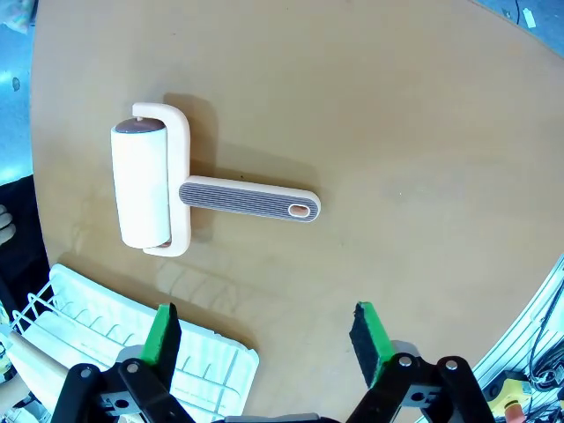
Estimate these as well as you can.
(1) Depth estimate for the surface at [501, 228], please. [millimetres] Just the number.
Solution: 238
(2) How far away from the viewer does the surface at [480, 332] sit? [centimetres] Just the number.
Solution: 29
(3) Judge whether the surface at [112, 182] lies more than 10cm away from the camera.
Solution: yes
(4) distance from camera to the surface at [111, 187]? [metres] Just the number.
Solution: 0.29
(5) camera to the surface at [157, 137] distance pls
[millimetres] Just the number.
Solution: 209
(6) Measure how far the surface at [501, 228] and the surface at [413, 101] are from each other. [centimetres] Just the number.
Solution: 14
